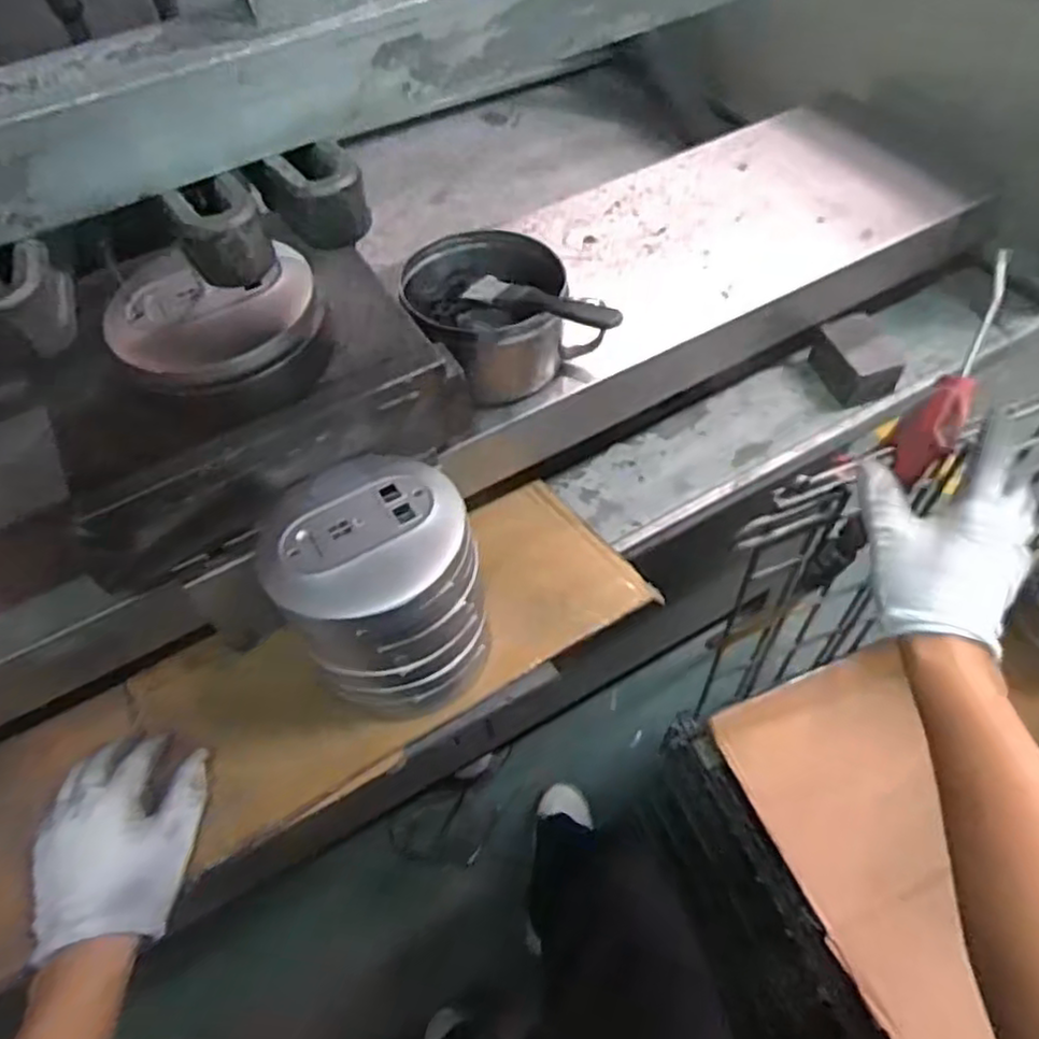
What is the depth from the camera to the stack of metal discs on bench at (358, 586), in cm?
53.1
